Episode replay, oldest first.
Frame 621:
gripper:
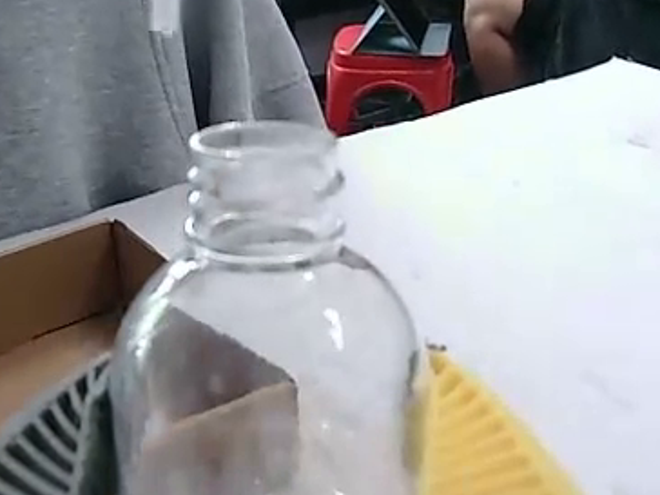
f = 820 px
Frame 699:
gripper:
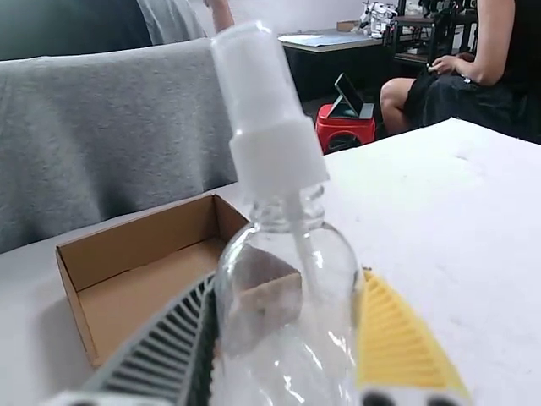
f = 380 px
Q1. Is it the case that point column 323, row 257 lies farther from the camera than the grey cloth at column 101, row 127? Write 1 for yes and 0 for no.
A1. 0

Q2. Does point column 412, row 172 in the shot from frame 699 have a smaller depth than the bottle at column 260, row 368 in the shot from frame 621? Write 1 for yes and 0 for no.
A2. 0

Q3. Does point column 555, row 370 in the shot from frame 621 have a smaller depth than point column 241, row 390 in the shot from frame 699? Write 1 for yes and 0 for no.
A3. 0

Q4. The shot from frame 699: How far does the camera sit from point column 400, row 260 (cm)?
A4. 37.6 cm

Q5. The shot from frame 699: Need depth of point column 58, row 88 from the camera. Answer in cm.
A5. 40.1 cm

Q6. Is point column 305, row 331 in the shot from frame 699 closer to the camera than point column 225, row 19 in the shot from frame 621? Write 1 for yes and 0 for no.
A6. 1

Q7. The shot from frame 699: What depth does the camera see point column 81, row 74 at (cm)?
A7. 40.5 cm

